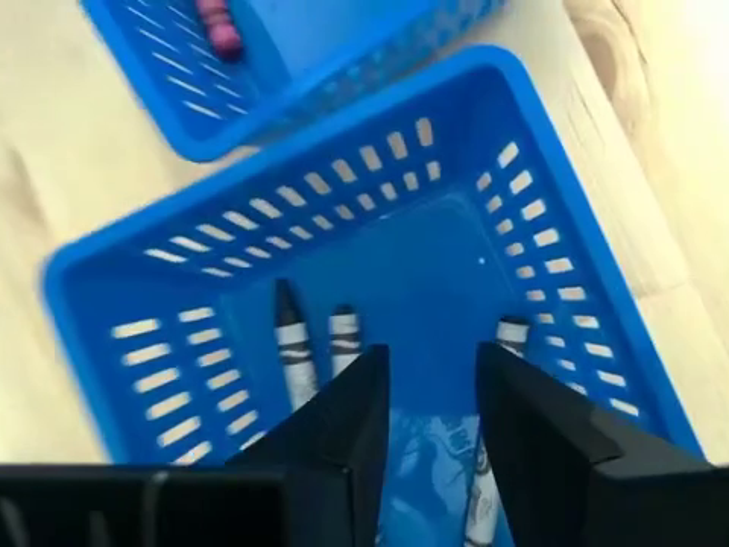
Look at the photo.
Image-space vertical direction needed to move the pink crayon at 228,50 onto the blue basket at 410,207: up or down?
=> down
Does a 2.3 centimetres forward stroke of the gripper leave the fingertips short of the blue basket at 410,207? Answer yes or no.
=> yes
In the camera view, which way is the pink crayon at 228,50 from the blue basket at 410,207: left or right?
=> left
gripper goes 5 centimetres forward, fingertips past the pink crayon at 228,50? Answer yes or no.
=> no
